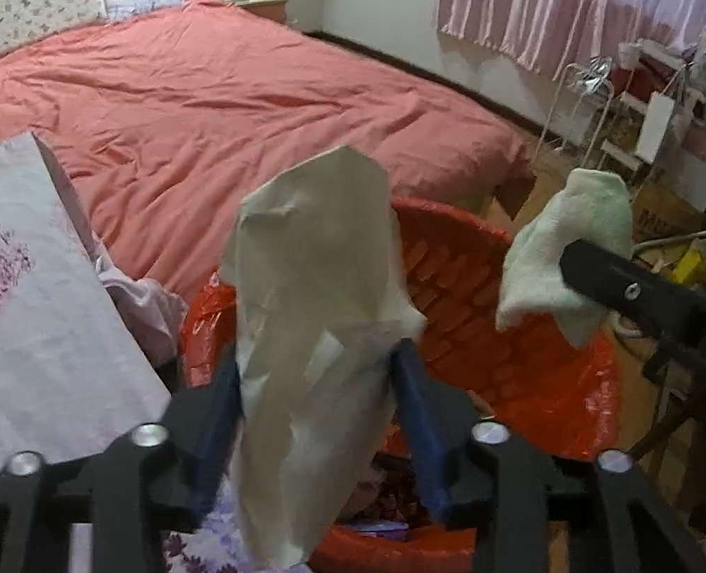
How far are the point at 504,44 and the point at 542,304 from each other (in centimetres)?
236.8

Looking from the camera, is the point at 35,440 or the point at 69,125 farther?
the point at 69,125

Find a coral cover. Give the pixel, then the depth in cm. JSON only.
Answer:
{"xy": [211, 109], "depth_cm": 92.7}

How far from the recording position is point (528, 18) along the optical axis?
1780 mm

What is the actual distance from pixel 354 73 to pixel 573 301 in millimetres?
1203

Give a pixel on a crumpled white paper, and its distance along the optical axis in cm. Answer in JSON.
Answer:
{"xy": [316, 298], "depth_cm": 10.2}

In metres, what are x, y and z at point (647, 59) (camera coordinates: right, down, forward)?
(1.220, -0.875, 1.263)

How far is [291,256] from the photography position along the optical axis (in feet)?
0.33

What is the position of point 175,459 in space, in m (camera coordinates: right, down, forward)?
(-0.033, 0.033, 0.072)

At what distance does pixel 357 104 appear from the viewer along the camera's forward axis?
101.5 centimetres

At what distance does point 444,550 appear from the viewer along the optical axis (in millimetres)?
170

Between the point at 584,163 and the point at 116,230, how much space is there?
73.75 inches

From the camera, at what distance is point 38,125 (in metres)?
0.80

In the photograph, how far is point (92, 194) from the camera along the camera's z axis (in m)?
0.63

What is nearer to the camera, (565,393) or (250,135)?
(565,393)

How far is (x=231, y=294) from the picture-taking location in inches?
9.92

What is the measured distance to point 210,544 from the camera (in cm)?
14.8

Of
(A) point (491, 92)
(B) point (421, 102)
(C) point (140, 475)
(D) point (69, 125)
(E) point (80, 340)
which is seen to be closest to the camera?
(C) point (140, 475)

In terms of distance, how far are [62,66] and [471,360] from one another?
1.53 meters

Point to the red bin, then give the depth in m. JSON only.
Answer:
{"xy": [555, 403], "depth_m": 0.269}
